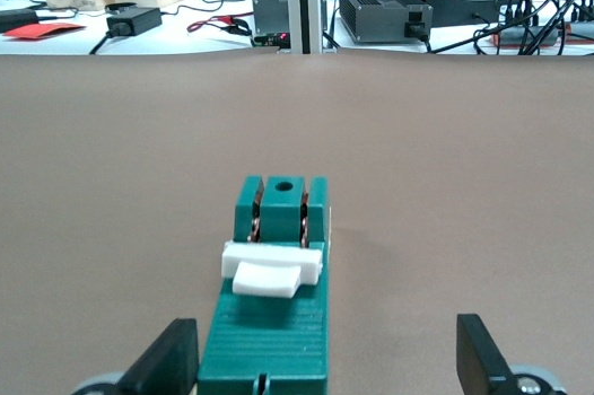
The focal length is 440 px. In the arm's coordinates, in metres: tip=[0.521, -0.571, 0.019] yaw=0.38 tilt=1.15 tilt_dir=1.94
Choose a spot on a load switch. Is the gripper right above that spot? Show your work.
Load switch: pixel (270, 324)
Going straight down, the gripper lands at: (330, 324)
Offset right in the image ~ -0.022 m
Offset up in the image ~ -0.004 m
Image right, in the arm's axes = (cos(yaw), sin(yaw)) = (cos(0.38), sin(0.38)) = (0.929, 0.371)
Image up, in the arm's axes = (-sin(yaw), cos(yaw)) = (-0.371, 0.929)
Move = offset right * image right + offset up * image up = -0.022 * (0.929, 0.371) + (-0.004) * (-0.371, 0.929) = (-0.019, -0.012) m
New position = tip + move = (0.521, -0.571) + (-0.019, -0.012) = (0.502, -0.583) m
Distance to move = sqrt((-0.019)**2 + (-0.012)**2) = 0.022 m
Lined up (within 0.02 m)? 0.022 >= 0.02, so no
